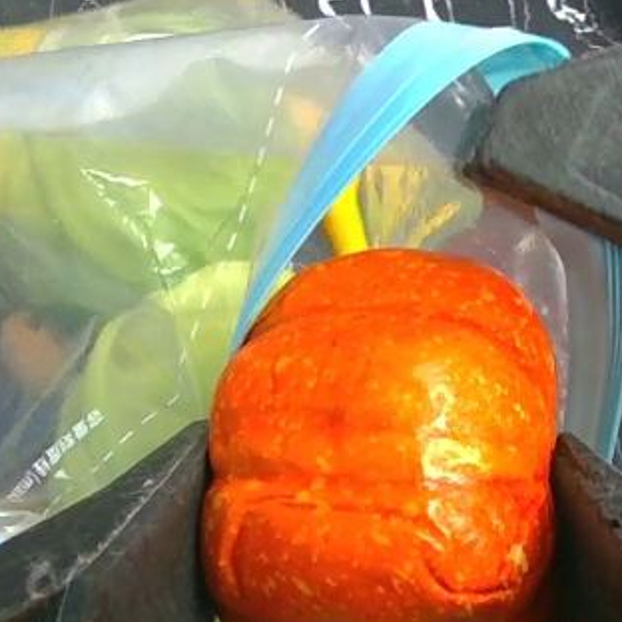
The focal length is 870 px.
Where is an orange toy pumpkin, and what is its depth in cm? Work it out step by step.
Pixel: (385, 399)
Endpoints: (211, 493), (552, 500)
Size in pixels = √((552 - 211)² + (500 - 493)²) = 341 px
True size ≈ 4.8 cm
Depth = focal length · true size / size in pixels = 870 · 4.8 / 341 = 12.2 cm
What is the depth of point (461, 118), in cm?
12.1
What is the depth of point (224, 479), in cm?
12.3
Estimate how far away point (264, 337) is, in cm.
12.7
